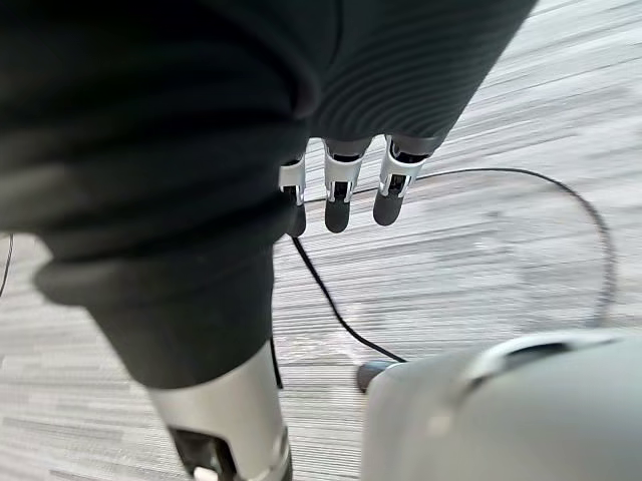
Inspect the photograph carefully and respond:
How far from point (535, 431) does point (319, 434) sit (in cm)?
45.1

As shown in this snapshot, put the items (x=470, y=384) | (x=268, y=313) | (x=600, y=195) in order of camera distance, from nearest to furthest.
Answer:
(x=268, y=313) → (x=470, y=384) → (x=600, y=195)

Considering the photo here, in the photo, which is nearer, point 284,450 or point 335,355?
point 284,450

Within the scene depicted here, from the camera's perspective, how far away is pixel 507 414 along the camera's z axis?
0.151 metres

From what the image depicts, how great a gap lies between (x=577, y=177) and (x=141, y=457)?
0.962 m

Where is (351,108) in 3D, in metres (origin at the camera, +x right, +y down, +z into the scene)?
(0.010, -0.040, 0.083)

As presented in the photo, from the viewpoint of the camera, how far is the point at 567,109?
511 millimetres

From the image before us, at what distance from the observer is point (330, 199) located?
18.2 cm

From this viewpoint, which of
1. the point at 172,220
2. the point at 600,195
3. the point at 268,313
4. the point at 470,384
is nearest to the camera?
the point at 172,220

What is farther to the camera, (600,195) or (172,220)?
(600,195)

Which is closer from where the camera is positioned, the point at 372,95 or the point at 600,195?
the point at 372,95

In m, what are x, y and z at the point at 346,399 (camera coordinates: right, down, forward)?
(0.056, 0.248, 0.517)

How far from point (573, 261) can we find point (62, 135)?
1.934 ft

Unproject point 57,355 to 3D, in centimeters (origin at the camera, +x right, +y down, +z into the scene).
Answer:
(-68.8, 27.3, 81.2)

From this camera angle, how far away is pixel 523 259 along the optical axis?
47.7cm

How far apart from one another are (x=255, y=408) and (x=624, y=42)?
31.95 inches

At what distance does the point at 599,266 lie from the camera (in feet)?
1.440

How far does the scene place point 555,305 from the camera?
446mm

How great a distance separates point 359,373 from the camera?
518mm

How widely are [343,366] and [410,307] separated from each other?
0.156m

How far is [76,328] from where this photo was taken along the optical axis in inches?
31.93

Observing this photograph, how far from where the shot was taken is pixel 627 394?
0.420 ft
